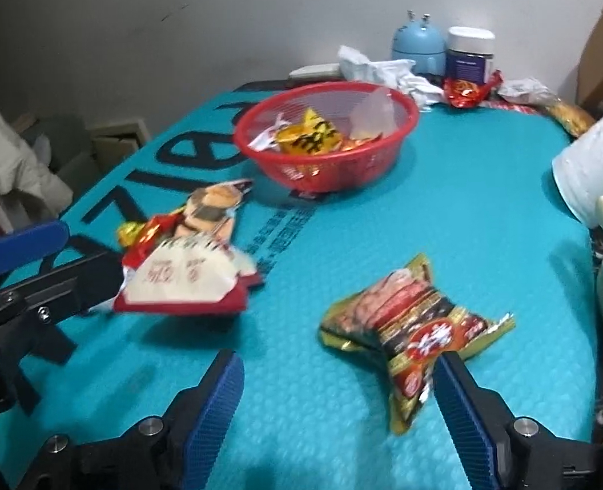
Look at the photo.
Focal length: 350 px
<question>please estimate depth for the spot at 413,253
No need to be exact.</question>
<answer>approx. 25 cm</answer>
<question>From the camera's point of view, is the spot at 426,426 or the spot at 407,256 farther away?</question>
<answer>the spot at 407,256</answer>
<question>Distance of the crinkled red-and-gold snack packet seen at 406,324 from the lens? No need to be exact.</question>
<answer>approx. 16 cm</answer>
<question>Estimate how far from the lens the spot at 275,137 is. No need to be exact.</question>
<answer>approx. 33 cm</answer>
